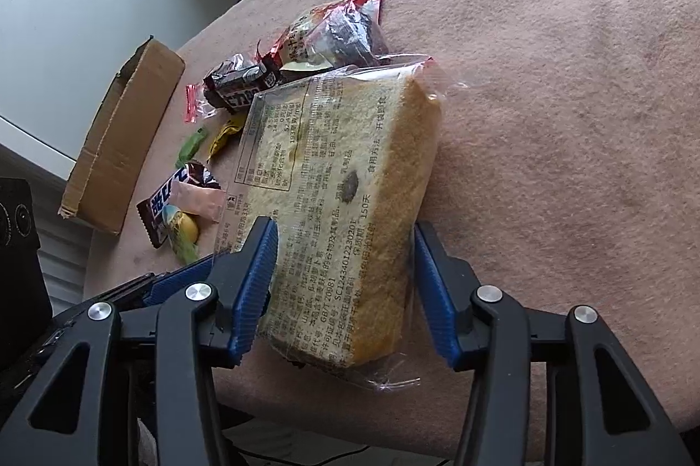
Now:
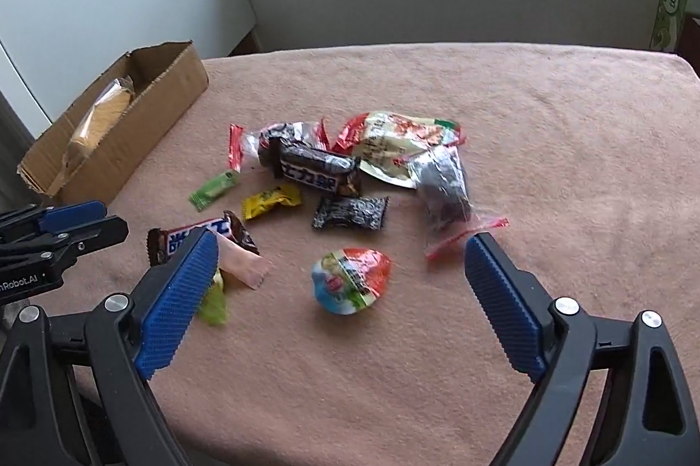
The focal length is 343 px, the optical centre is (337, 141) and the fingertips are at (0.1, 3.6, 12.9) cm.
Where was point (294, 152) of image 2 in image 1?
[223, 81]
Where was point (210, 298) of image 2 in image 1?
[182, 242]
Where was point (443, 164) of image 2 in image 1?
[338, 24]
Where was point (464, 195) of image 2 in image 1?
[366, 48]
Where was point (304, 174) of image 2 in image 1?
[238, 97]
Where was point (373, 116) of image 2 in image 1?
[298, 18]
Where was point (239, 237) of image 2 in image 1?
[200, 179]
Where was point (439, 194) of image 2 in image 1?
[340, 58]
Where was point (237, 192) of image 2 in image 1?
[206, 142]
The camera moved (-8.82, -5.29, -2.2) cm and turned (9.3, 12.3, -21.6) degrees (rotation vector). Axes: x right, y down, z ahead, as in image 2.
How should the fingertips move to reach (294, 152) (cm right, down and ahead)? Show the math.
In image 1: (223, 81)
Lens distortion: small
Corrected for the turn = (223, 81) rotated by (-9.3, -12.3, 21.6) degrees = (163, 79)
Parallax in x = 163 - 294 = -131 px
Pixels from centre = 163 - 337 = -174 px
Depth = (focal length · move right - pixels from centre · move ahead) / parallax = (343 · (-8.82) - (-174) · (-2.2)) / (-131) = (-3025.26 - 382.8) / (-131) = -3408.06 / (-131) = 26.0 cm
Right of the camera = (x - centre x) · depth / focal length = (294 - 337) · 26.0 / 343 = -3.3 cm
Down from the camera = (y - centre y) · depth / focal length = (152 - 141) · 26.0 / 343 = 0.8 cm
Offset = (right, down, depth) - fingertips = (-3.3, 0.8, 26.0) - (0.1, 3.6, 12.9) = (-3.4, -2.8, 13.1) cm
If I closed now, would that point be between the fingertips? no
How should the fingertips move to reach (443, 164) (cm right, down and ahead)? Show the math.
In image 1: (338, 24)
Lens distortion: small
Corrected for the turn = (338, 24) rotated by (-9.3, -12.3, 21.6) degrees = (298, 76)
Parallax in x = 298 - 443 = -145 px
Pixels from centre = 298 - 337 = -39 px
Depth = (focal length · move right - pixels from centre · move ahead) / parallax = (343 · (-8.82) - (-39) · (-2.2)) / (-145) = (-3025.26 - 85.8) / (-145) = -3111.06 / (-145) = 21.5 cm
Right of the camera ≈ 6.8 cm
Down from the camera ≈ 1.5 cm
Offset = (right, down, depth) - fingertips = (6.8, 1.5, 21.5) - (0.1, 3.6, 12.9) = (6.7, -2.1, 8.6) cm
If I closed now, would that point be between the fingertips? no
